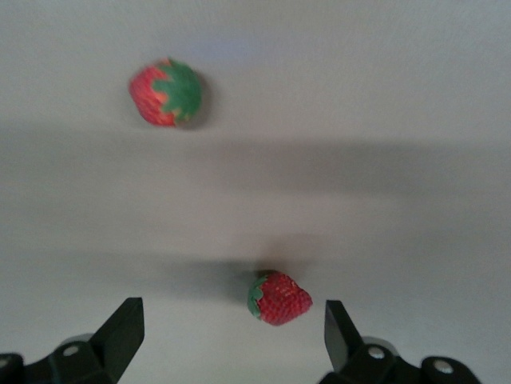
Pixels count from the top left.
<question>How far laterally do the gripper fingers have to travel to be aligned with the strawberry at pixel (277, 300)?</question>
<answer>right 2.3 cm</answer>
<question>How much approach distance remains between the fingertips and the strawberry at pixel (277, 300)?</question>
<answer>about 2.4 cm</answer>
